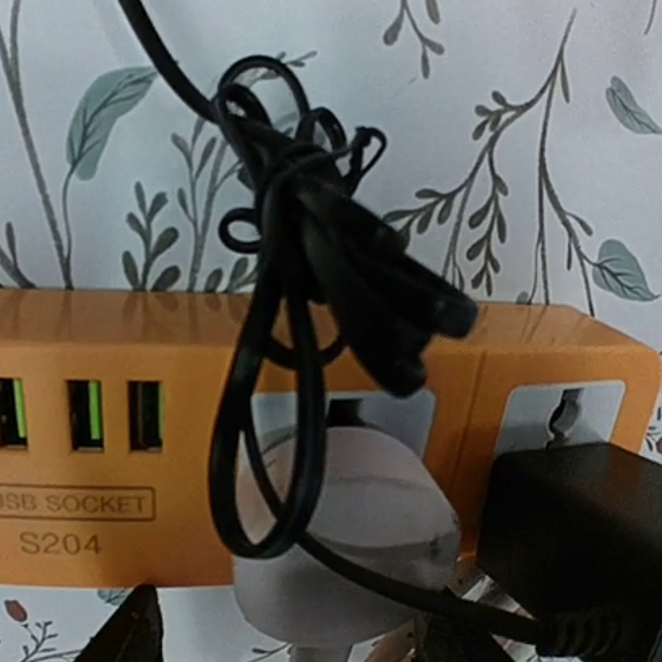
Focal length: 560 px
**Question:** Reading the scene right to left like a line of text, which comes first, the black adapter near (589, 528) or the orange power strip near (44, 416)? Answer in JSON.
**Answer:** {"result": "the black adapter"}

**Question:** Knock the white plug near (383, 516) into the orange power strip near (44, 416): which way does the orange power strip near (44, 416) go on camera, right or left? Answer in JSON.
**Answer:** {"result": "left"}

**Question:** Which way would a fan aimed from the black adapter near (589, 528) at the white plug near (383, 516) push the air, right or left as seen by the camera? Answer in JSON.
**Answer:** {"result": "left"}

